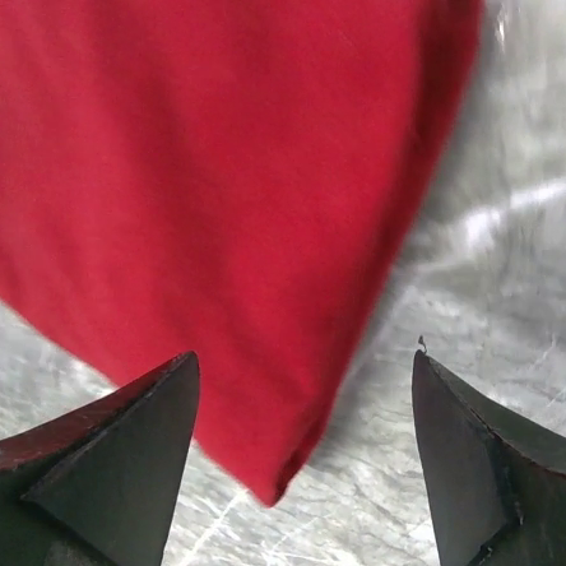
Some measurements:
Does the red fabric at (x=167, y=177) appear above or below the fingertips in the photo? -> In the photo, the red fabric at (x=167, y=177) is above the fingertips.
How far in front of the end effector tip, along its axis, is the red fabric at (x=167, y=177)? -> Estimated 7.2 cm.
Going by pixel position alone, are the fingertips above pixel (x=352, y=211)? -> No.
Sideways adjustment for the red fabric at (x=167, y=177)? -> Maybe 5.2 cm to the left.
